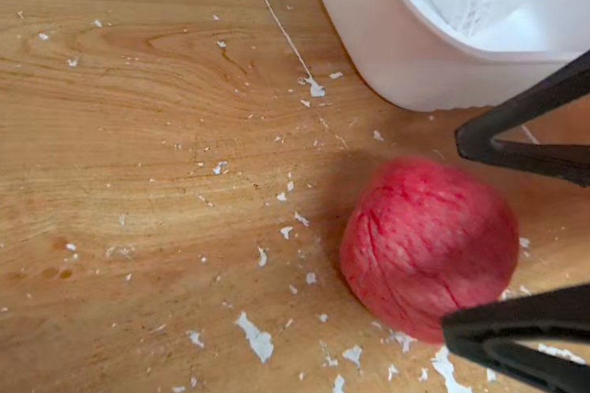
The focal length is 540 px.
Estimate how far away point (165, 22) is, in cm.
28.4
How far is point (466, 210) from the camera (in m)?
0.223
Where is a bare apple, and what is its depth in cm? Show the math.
Pixel: (427, 247)
Endpoints: (386, 325), (471, 176)
Size in pixels = √((471 − 386)² + (325 − 176)²) = 172 px
True size ≈ 7.0 cm
Distance from the camera = focal length × true size / size in pixels = 540 × 7.0 / 172 = 22.0 cm
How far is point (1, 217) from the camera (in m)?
0.198
